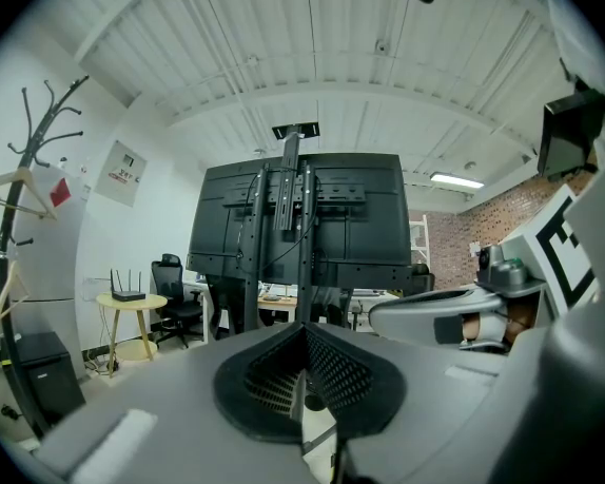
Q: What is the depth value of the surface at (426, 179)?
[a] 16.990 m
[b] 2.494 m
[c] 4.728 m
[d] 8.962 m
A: b
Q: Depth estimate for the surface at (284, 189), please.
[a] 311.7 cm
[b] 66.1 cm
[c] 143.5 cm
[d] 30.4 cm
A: b
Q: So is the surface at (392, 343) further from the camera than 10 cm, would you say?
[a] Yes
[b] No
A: b
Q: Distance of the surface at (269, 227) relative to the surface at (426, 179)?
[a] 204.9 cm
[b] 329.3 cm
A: b
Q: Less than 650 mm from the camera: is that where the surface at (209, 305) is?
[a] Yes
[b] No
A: b
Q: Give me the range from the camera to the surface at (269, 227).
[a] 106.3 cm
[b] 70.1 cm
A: b
